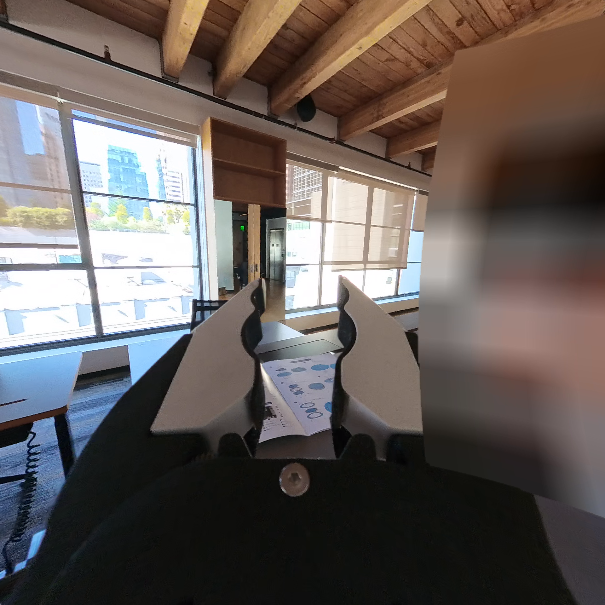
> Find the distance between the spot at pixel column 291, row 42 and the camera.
252 cm
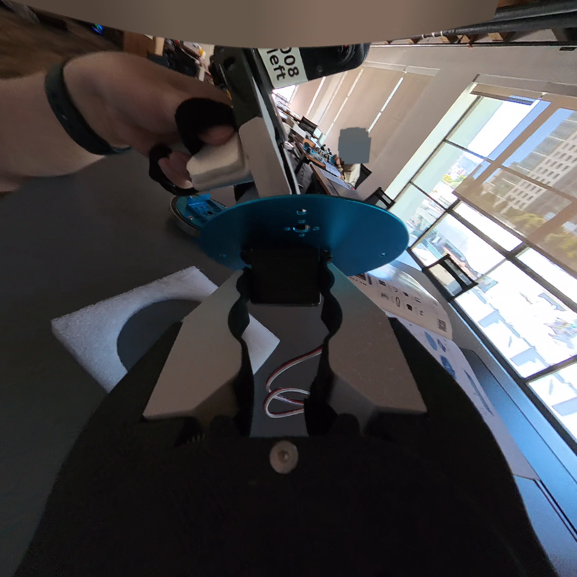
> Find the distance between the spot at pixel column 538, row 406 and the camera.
245 cm
